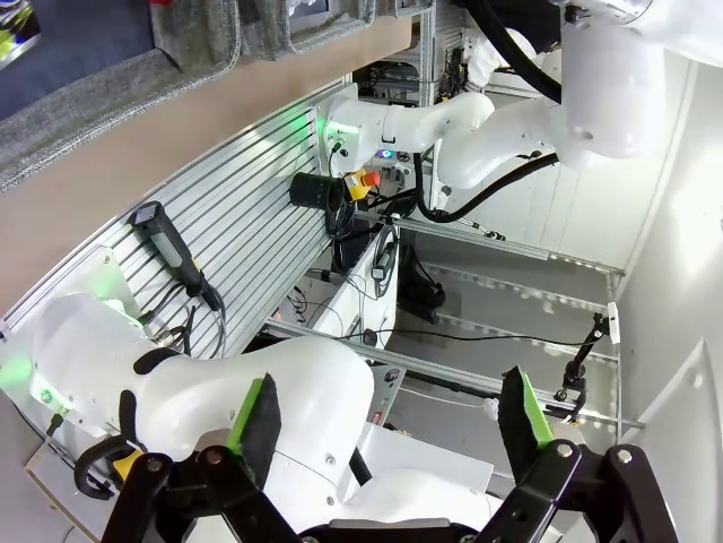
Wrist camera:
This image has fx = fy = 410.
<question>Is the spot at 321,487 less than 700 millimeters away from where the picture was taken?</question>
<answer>yep</answer>
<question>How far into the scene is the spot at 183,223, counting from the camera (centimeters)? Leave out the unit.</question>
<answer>62.6</answer>
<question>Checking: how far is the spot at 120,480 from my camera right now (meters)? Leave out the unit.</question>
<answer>0.518</answer>
